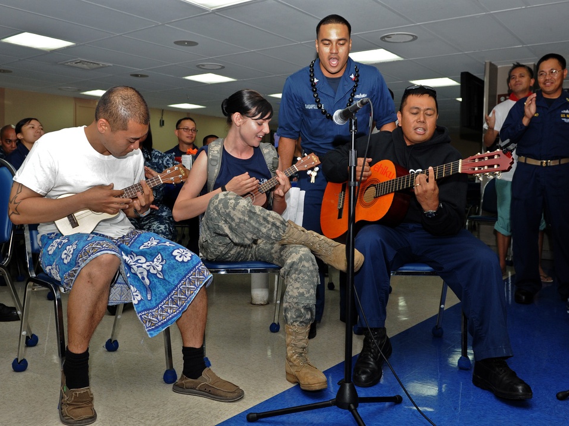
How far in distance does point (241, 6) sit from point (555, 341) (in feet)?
14.2

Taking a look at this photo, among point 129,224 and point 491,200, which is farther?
point 491,200

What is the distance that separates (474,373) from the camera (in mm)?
2063

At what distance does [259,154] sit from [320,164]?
0.36 m

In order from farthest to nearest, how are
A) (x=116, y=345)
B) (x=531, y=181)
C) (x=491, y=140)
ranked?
(x=491, y=140), (x=531, y=181), (x=116, y=345)

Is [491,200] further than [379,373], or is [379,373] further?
[491,200]

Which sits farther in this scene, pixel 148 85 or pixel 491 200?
pixel 148 85

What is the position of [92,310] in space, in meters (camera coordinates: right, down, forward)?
(-0.67, 0.34, 1.76)

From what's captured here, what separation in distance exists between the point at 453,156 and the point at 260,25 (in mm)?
4277

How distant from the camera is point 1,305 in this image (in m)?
3.10

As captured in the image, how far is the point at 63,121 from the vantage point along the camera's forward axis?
38.9ft

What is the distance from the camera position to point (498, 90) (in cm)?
756

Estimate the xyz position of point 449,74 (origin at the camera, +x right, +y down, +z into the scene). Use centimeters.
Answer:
(280, -236, 857)

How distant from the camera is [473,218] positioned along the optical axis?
4.95 meters

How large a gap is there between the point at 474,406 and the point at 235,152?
1520 millimetres

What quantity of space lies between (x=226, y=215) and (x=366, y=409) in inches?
36.6

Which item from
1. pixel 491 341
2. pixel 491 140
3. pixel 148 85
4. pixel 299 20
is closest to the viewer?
pixel 491 341

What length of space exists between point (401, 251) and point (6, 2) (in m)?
5.07

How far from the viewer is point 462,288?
2.11m

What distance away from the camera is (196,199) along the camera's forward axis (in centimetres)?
230

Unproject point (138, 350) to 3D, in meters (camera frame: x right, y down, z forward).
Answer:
(-0.72, 0.68, 2.51)

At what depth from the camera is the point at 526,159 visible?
3.52 m

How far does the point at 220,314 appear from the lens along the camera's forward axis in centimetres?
317
